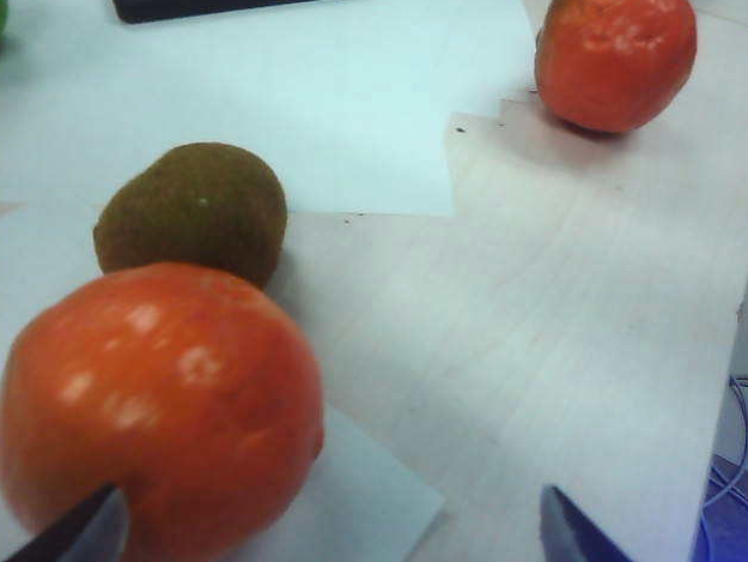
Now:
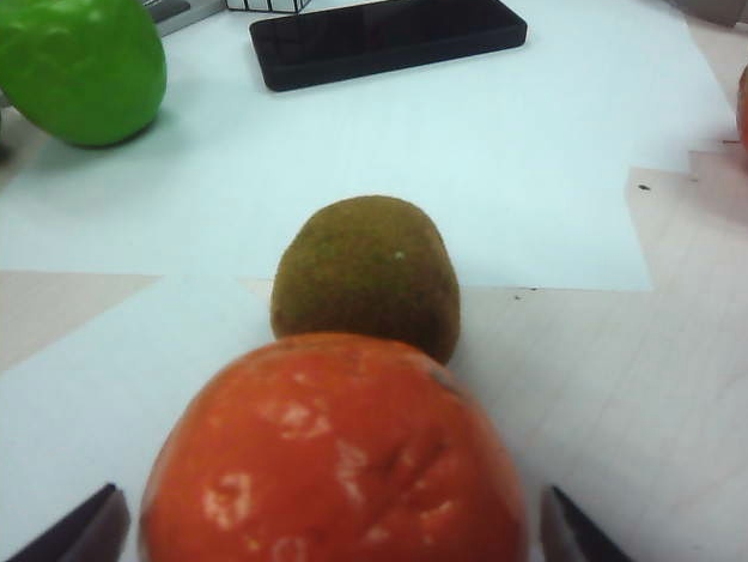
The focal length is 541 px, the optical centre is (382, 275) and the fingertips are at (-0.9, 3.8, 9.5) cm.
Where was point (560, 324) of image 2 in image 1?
[379, 242]
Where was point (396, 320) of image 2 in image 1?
[215, 252]
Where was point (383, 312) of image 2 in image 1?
[201, 246]
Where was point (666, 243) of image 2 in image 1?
[471, 177]
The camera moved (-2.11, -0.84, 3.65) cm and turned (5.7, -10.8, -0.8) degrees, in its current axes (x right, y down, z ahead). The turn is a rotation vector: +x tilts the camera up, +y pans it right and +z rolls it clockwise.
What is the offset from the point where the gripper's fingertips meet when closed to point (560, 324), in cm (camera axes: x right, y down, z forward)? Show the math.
Same point in image 1: (379, 242)
Lens distortion: small
Without the rotation = (379, 242) rotated by (-5.7, 10.8, 0.8) degrees = (482, 297)
Disparity in x = 482 − 560 = -78 px
Pixels from centre = 482 − 382 = 100 px
Depth = (focal length × move right − pixels from centre × move ahead) ÷ disparity = (541 × (-2.11) − 100 × 3.65) ÷ (-78) = (-1141.51 − 365) ÷ (-78) = -1506.51 ÷ (-78) = 19.3 cm
Right of the camera = (x − centre x) × depth ÷ focal length = (560 − 382) × 19.3 ÷ 541 = 6.4 cm
Down from the camera = (y − centre y) × depth ÷ focal length = (324 − 275) × 19.3 ÷ 541 = 1.7 cm
From the fingertips = (right, down, depth) − fingertips = (6.4, 1.7, 19.3) − (-0.9, 3.8, 9.5) = (7.3, -2.1, 9.8) cm
Would the fingertips close on that exact spot? no
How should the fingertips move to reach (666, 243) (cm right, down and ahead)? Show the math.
Same point in image 1: (471, 177)
Lens distortion: small
Without the rotation = (471, 177) rotated by (-5.7, 10.8, 0.8) degrees = (580, 230)
Disparity in x = 580 − 666 = -86 px
Pixels from centre = 580 − 382 = 198 px
Depth = (focal length × move right − pixels from centre × move ahead) ÷ disparity = (541 × (-2.11) − 198 × 3.65) ÷ (-86) = (-1141.51 − 722.7) ÷ (-86) = -1864.21 ÷ (-86) = 21.7 cm
Right of the camera = (x − centre x) × depth ÷ focal length = (666 − 382) × 21.7 ÷ 541 = 11.4 cm
Down from the camera = (y − centre y) × depth ÷ focal length = (243 − 275) × 21.7 ÷ 541 = -1.3 cm
From the fingertips = (right, down, depth) − fingertips = (11.4, -1.3, 21.7) − (-0.9, 3.8, 9.5) = (12.3, -5.1, 12.2) cm
Would the fingertips close on that exact spot? no
